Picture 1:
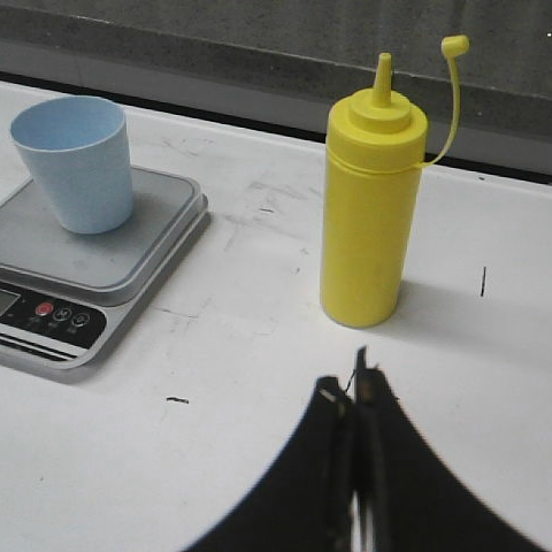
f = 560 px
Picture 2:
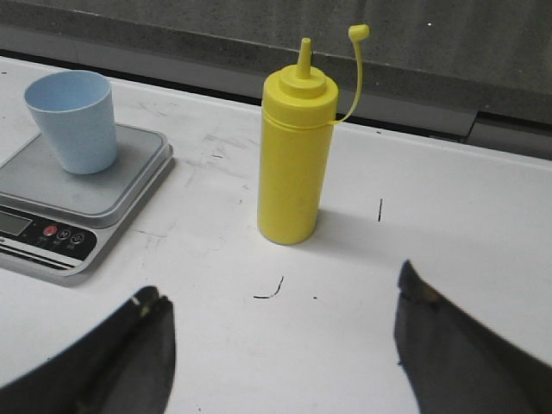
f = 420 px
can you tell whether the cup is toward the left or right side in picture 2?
left
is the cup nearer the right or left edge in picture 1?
left
